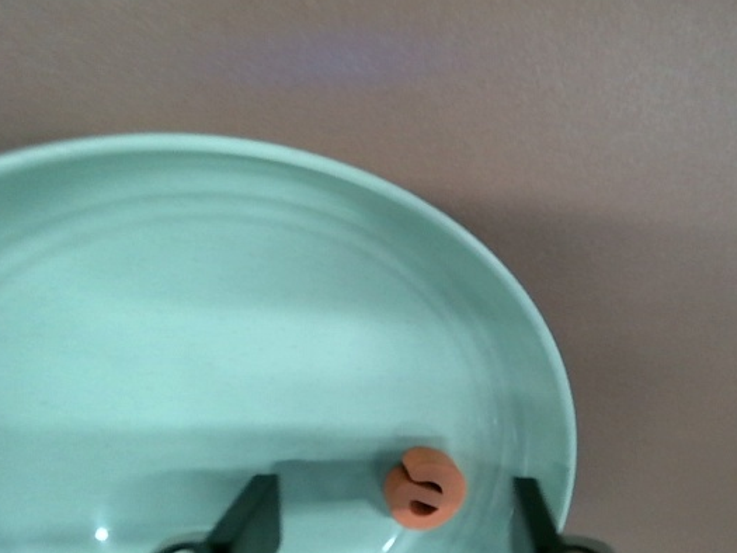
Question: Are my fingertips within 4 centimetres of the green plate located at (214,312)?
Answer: no

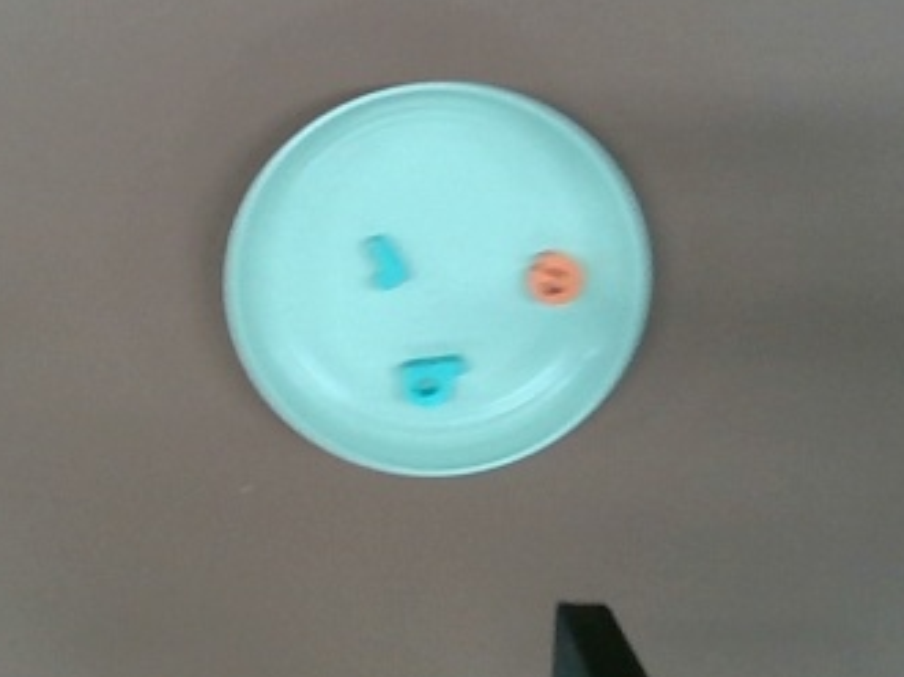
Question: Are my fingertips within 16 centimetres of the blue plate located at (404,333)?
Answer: no

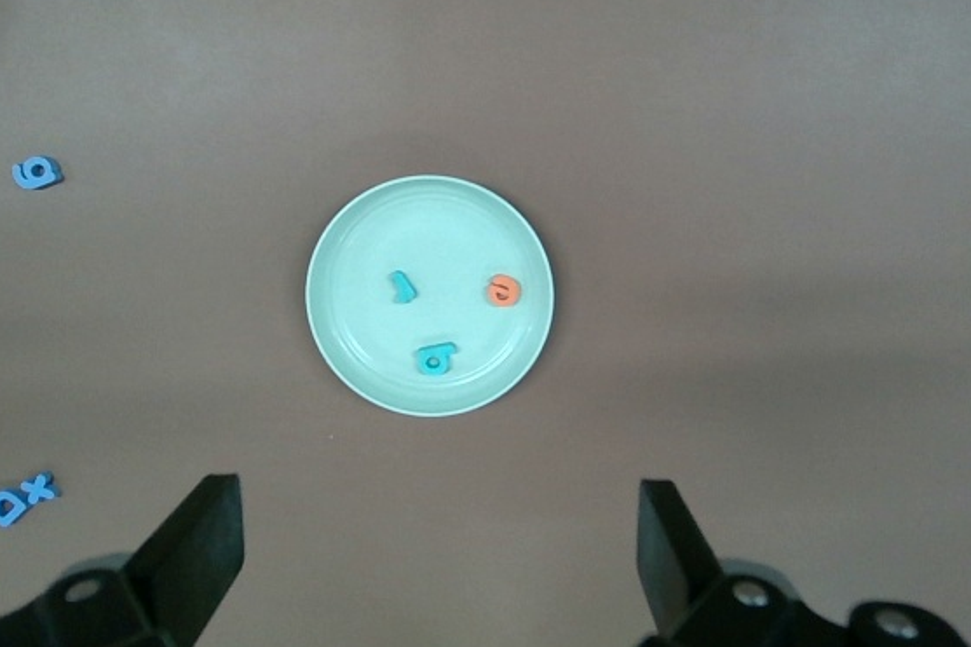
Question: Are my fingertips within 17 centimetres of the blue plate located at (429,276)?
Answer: no

